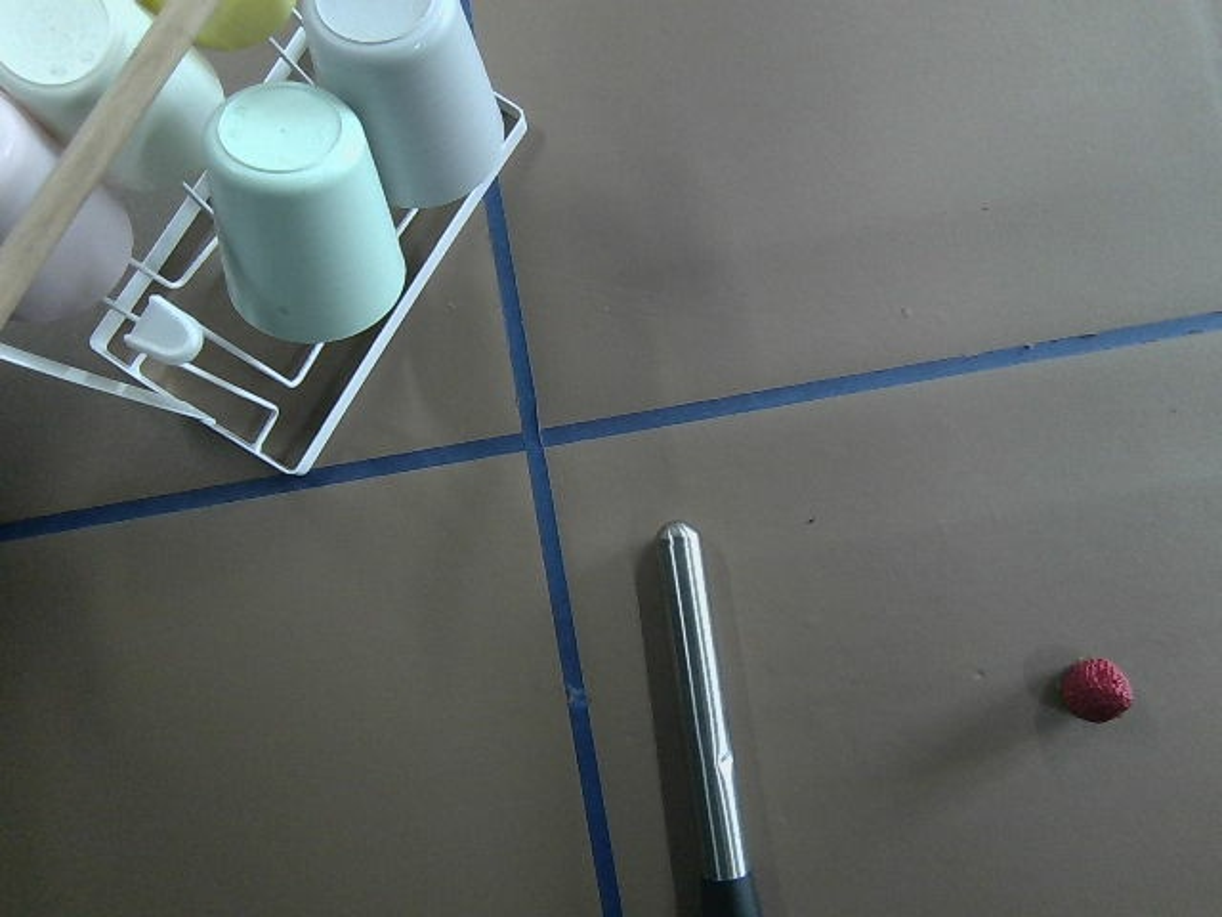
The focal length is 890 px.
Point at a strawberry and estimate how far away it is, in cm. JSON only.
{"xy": [1096, 692], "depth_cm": 42.4}
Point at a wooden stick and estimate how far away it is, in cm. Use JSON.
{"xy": [86, 144], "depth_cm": 31.4}
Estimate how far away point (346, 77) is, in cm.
32.9
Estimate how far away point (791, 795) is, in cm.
44.6
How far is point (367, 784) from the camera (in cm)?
44.8
